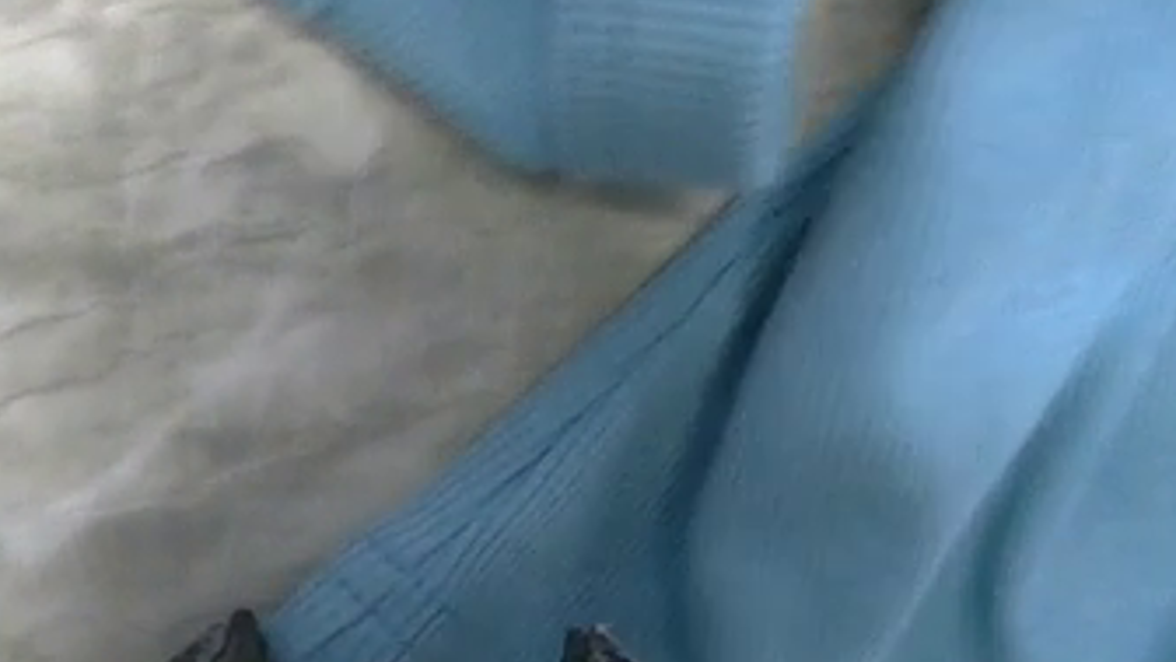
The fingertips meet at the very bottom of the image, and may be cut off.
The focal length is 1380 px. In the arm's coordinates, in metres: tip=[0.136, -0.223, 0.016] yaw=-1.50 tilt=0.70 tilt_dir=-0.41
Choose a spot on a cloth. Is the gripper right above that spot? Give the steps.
Cloth: pixel (1090, 450)
Where the gripper would land: (390, 637)
Gap right in the picture ≈ 0.090 m
Gap up in the picture ≈ 0.017 m
Picture right, in the arm's axes = (cos(yaw), sin(yaw)) = (cos(-1.50), sin(-1.50)) = (0.071, -0.997)
Picture up, in the arm's axes = (-sin(yaw), cos(yaw)) = (0.997, 0.071)
Move = gap right · picture right + gap up · picture up = 0.090 · (0.071, -0.997) + 0.017 · (0.997, 0.071) = (0.023, -0.089) m
New position = tip + move = (0.136, -0.223) + (0.023, -0.089) = (0.159, -0.312) m
Distance to move = √(0.023² + (-0.089)²) = 0.092 m
Lined up (within 0.02 m)? 0.092 ≥ 0.02, so no
